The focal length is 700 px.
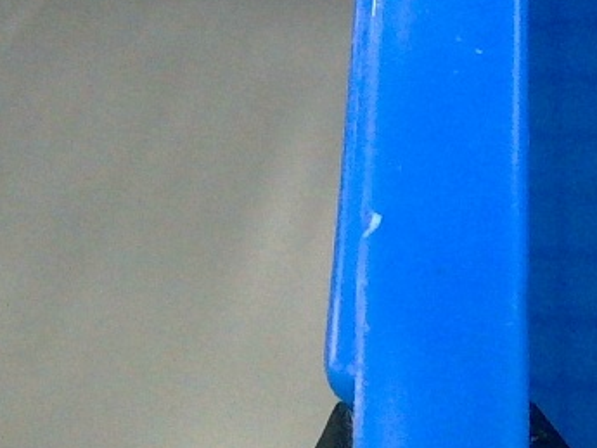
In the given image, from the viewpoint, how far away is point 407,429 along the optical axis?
2.46 inches

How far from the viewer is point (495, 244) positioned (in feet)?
0.216

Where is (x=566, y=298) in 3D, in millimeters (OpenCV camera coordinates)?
(85, 24, 214)

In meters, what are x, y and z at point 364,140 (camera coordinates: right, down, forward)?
(0.007, -0.008, 0.071)

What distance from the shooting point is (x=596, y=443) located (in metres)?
0.198

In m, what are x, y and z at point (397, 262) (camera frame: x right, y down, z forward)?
(0.009, 0.004, 0.067)

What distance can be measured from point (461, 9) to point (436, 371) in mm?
38

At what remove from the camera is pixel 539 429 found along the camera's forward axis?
3.13 inches

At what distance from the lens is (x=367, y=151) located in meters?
0.070

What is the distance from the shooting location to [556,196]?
0.224 meters

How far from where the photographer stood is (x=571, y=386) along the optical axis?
205 mm

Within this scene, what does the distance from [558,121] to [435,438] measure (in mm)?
191

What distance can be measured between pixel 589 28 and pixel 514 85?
0.628 ft

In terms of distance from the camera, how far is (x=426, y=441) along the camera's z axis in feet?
0.204

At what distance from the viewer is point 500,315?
0.210 ft

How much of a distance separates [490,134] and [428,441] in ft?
0.100
